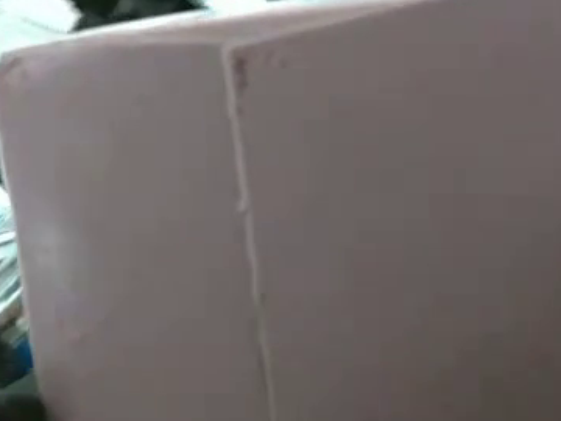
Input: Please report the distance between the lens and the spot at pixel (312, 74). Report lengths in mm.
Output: 41 mm
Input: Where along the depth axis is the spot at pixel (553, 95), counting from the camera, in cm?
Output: 4.4 cm
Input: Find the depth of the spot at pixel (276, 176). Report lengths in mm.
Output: 42 mm
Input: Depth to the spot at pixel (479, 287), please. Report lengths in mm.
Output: 46 mm
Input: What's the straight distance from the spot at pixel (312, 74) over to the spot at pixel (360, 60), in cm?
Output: 0.4 cm
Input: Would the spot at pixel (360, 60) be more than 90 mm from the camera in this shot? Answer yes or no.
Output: no
